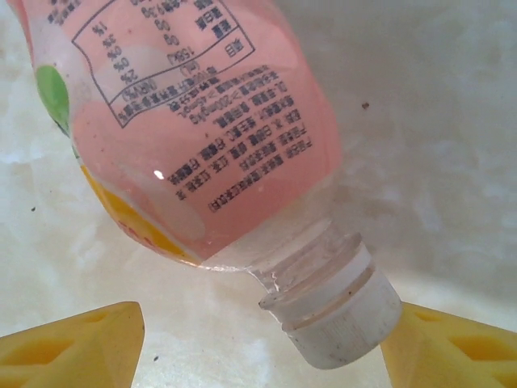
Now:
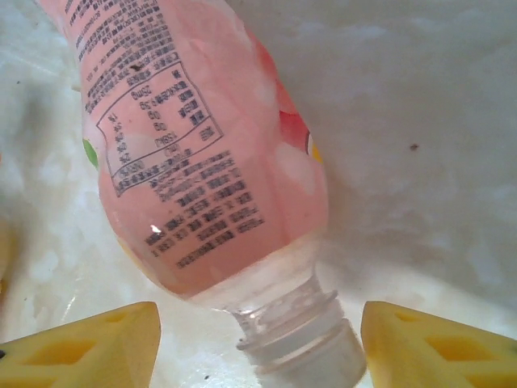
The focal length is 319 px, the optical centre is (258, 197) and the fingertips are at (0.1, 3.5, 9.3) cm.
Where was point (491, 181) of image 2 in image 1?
[433, 136]
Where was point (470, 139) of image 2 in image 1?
[415, 98]
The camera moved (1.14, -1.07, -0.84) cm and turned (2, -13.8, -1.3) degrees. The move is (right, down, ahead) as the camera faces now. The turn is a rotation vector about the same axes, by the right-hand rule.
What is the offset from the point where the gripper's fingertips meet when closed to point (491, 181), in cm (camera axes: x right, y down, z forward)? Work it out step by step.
Match in image 1: (433, 136)
Lens distortion: small
Corrected for the turn = (433, 136) rotated by (-2, 13.8, 1.3) degrees = (551, 143)
Shift in x = 551 - 491 = 60 px
Pixels from centre = 551 - 258 = 293 px
Depth = (focal length · move right - pixels from centre · move ahead) / shift = (319 · 1.14 - 293 · (-0.84)) / 60 = (363.66 - (-246.12)) / 60 = 609.78 / 60 = 10.2 cm
Right of the camera ≈ 7.6 cm
Down from the camera ≈ -0.5 cm
From the fingertips = (right, down, depth) - fingertips = (7.6, -0.5, 10.2) - (0.1, 3.5, 9.3) = (7.5, -4.0, 0.9) cm
Is that point where the fingertips would close? no
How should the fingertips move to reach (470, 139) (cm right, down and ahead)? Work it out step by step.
Match in image 1: (415, 98)
Lens distortion: small
Corrected for the turn = (415, 98) rotated by (-2, 13.8, 1.3) degrees = (526, 99)
Shift in x = 526 - 470 = 56 px
Pixels from centre = 526 - 258 = 268 px
Depth = (focal length · move right - pixels from centre · move ahead) / shift = (319 · 1.14 - 268 · (-0.84)) / 56 = (363.66 - (-225.12)) / 56 = 588.78 / 56 = 10.5 cm
Right of the camera = (x - centre x) · depth / focal length = (470 - 258) · 10.5 / 319 = 7.0 cm
Down from the camera = (y - centre y) · depth / focal length = (139 - 197) · 10.5 / 319 = -1.9 cm
From the fingertips = (right, down, depth) - fingertips = (7.0, -1.9, 10.5) - (0.1, 3.5, 9.3) = (6.9, -5.4, 1.2) cm
Is that point where the fingertips would close? no
